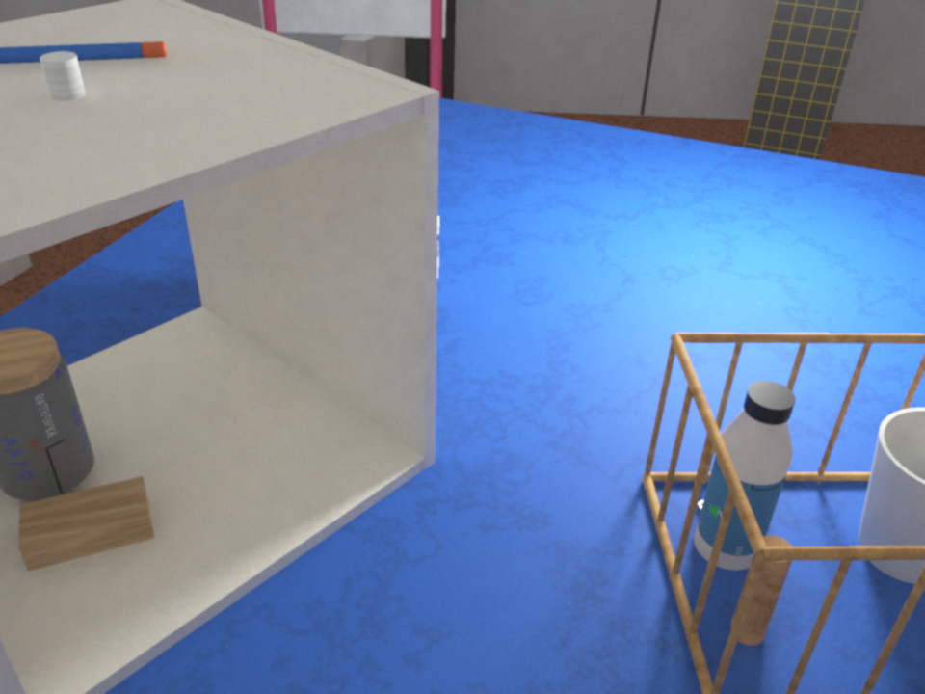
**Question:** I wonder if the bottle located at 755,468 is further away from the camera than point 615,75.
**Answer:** Nope

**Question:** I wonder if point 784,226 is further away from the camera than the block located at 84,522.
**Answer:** Yep

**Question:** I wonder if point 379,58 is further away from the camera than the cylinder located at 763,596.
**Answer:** Yep

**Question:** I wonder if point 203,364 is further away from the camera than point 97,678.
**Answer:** Yep

